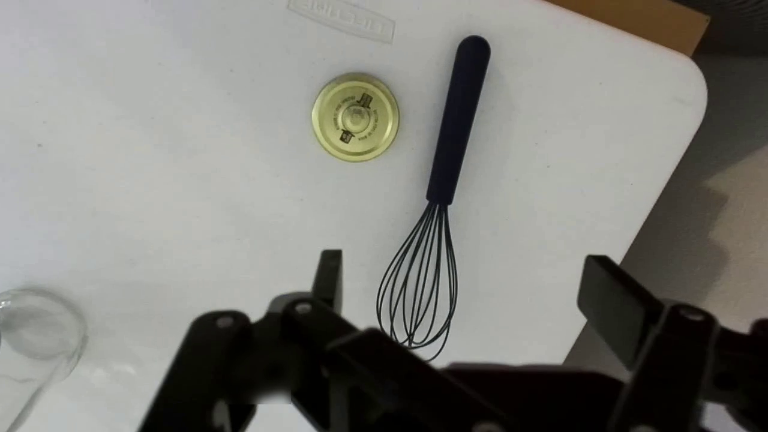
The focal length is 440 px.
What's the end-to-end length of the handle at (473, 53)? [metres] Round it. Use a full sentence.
At full length, the handle at (473, 53) measures close to 0.12m.
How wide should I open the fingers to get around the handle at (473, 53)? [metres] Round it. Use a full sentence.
The width across the handle at (473, 53) works out to 0.02m.
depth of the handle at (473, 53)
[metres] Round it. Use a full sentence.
The range from the camera to the handle at (473, 53) is 0.31m.
